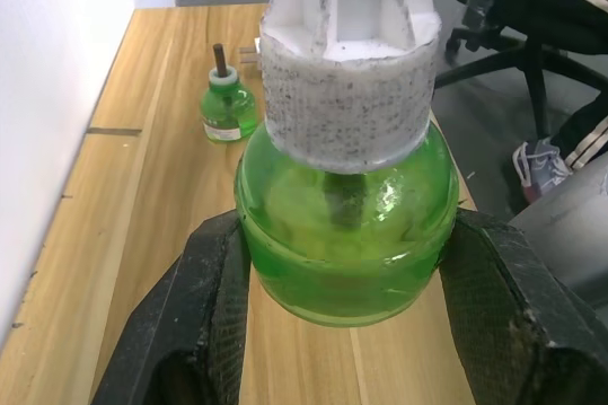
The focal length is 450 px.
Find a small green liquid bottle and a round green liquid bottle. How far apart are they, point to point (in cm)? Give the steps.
Small green liquid bottle: at (230, 120), depth ≈ 33.5 cm
Round green liquid bottle: at (345, 248), depth ≈ 7.6 cm
Offset across the image ≈ 8.8 cm
Depth offset = 33.5 - 7.6 = 25.9 cm
Distance = √(offset across the image² + depth offset²) = √(8.8² + 25.9²) = 27.4 cm
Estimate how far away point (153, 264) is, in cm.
27.0
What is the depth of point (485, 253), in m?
0.073
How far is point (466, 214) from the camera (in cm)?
8.4
